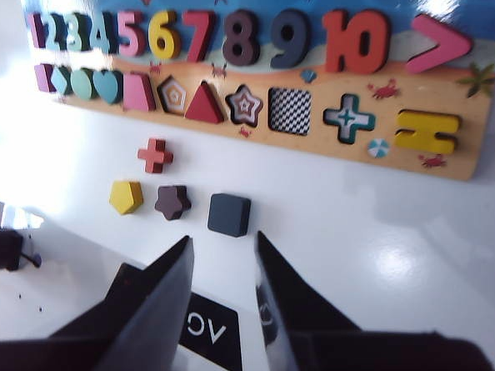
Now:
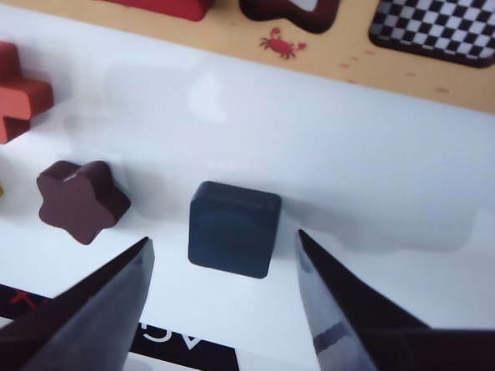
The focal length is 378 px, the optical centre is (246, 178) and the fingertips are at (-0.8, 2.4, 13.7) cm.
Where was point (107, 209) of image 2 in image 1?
[181, 202]
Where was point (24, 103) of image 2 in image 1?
[162, 156]
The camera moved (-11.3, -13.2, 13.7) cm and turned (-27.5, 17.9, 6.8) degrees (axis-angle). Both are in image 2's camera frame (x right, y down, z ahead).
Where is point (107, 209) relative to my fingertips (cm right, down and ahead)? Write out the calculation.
In image 1: (181, 202)
Lens distortion: small
Corrected for the turn = (181, 202) rotated by (27.5, -17.9, -6.8) degrees = (25, 19)
Shift in y = 19 - 209 = -190 px
Pixels from centre = 19 - 178 = -159 px
Depth = (focal length * move down - pixels from centre * move ahead) / shift = (378 * (-13.2) - (-159) * 13.7) / (-190) = (-4989.6 - (-2178.3)) / (-190) = -2811.3 / (-190) = 14.8 cm
Right of the camera = (x - centre x) * depth / focal length = (107 - 246) * 14.8 / 378 = -5.4 cm
Down from the camera = (y - centre y) * depth / focal length = (209 - 178) * 14.8 / 378 = 1.2 cm
From the fingertips = (right, down, depth) - fingertips = (-5.4, 1.2, 14.8) - (-0.8, 2.4, 13.7) = (-4.6, -1.2, 1.1) cm
If I closed now, would that point be between the fingertips? no
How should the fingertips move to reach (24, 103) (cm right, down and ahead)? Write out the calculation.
In image 1: (162, 156)
Lens distortion: small
Corrected for the turn = (162, 156) rotated by (27.5, -17.9, -6.8) degrees = (-22, -45)
Shift in y = -45 - 103 = -148 px
Pixels from centre = -45 - 178 = -223 px
Depth = (focal length * move down - pixels from centre * move ahead) / shift = (378 * (-13.2) - (-223) * 13.7) / (-148) = (-4989.6 - (-3055.1)) / (-148) = -1934.5 / (-148) = 13.1 cm
Right of the camera = (x - centre x) * depth / focal length = (24 - 246) * 13.1 / 378 = -7.7 cm
Down from the camera = (y - centre y) * depth / focal length = (103 - 178) * 13.1 / 378 = -2.6 cm
From the fingertips = (right, down, depth) - fingertips = (-7.7, -2.6, 13.1) - (-0.8, 2.4, 13.7) = (-6.9, -5.0, -0.6) cm
If I closed now, would that point be between the fingertips? no
